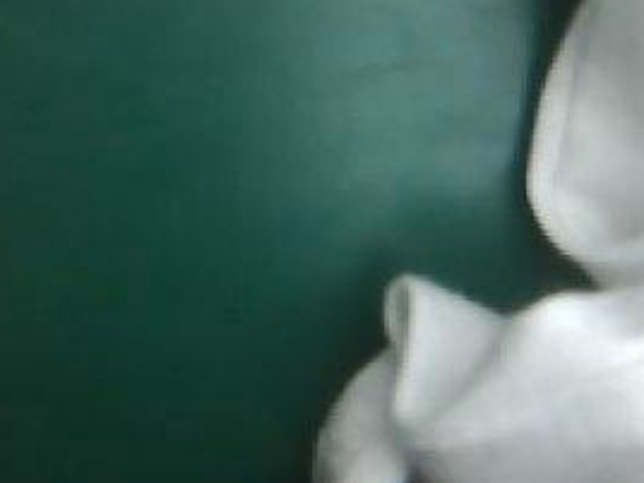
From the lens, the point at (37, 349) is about 0.12 metres away.
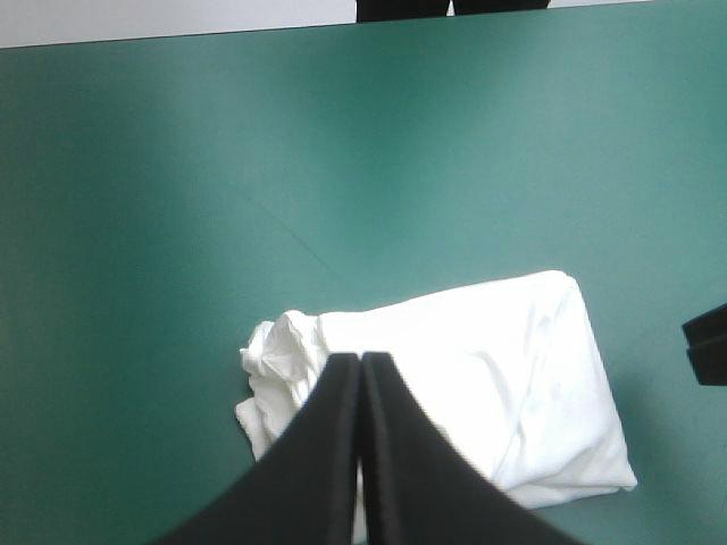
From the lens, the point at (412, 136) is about 0.55 metres away.
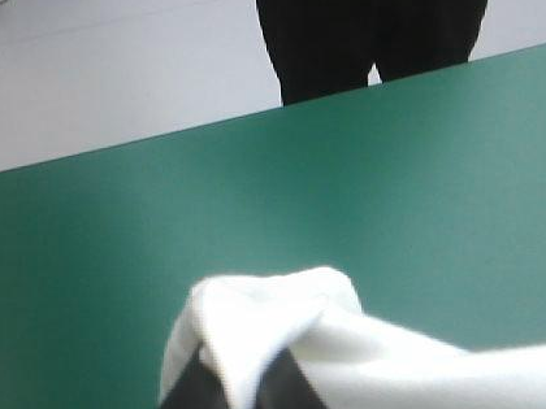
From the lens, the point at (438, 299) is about 0.57 metres away.
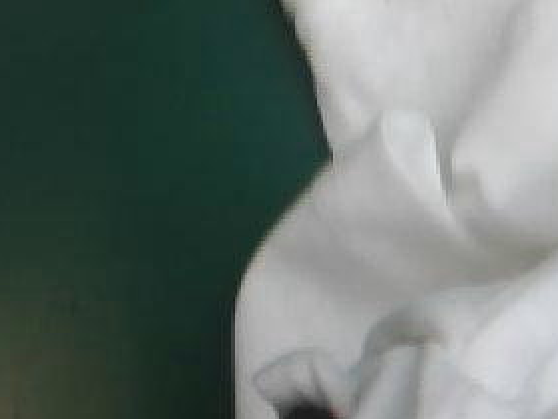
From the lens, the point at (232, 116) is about 0.21 metres away.
